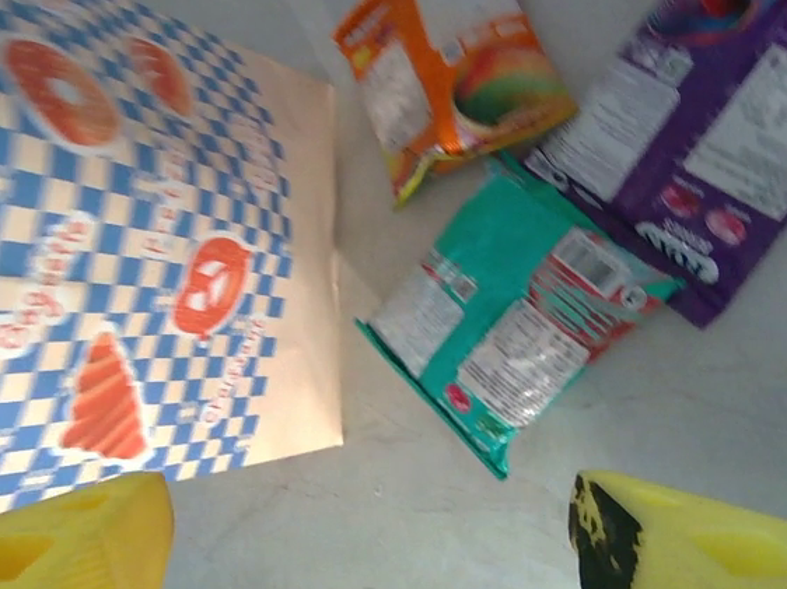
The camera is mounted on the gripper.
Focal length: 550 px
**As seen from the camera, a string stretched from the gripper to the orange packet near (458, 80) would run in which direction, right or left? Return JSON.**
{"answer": "right"}

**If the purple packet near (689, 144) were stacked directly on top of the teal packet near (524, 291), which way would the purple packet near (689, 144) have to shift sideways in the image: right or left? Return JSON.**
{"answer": "left"}

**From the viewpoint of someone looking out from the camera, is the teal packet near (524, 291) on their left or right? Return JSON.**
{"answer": "right"}

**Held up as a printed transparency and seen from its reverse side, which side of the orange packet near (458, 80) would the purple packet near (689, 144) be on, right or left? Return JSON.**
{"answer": "left"}

